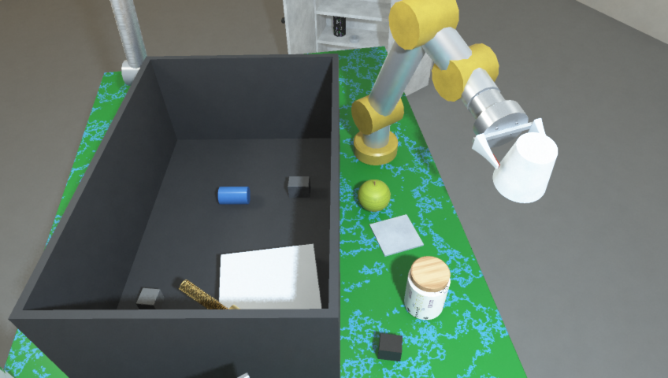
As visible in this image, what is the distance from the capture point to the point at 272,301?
0.783 m

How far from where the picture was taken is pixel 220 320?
57.7 cm

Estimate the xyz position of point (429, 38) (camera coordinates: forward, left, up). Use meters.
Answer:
(0.762, -0.153, 0.240)

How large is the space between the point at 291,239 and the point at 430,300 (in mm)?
302

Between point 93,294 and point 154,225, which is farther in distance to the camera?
point 154,225

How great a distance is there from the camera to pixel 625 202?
191.4 cm

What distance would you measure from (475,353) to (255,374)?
0.348 m

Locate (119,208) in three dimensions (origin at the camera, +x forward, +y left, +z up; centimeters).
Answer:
(84.2, 37.9, -3.4)

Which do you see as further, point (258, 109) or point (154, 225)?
point (258, 109)

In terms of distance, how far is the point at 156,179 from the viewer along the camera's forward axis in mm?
1010

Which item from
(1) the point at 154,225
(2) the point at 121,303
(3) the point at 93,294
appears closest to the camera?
(3) the point at 93,294

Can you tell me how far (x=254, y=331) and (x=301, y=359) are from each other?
9.7 cm

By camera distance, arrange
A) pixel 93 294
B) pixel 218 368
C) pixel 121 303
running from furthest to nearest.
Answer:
pixel 121 303, pixel 93 294, pixel 218 368

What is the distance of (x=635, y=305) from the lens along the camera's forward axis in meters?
1.597

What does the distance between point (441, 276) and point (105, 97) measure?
3.325 ft

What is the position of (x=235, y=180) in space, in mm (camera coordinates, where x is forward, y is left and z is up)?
(1041, 214, 18)

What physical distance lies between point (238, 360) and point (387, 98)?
54.7 cm

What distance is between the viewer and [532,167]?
67.2cm

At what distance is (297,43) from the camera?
2.298 m

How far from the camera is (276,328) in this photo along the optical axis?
0.591 meters

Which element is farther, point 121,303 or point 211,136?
point 211,136

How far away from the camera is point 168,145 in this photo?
3.545ft

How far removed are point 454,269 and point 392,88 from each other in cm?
35.6
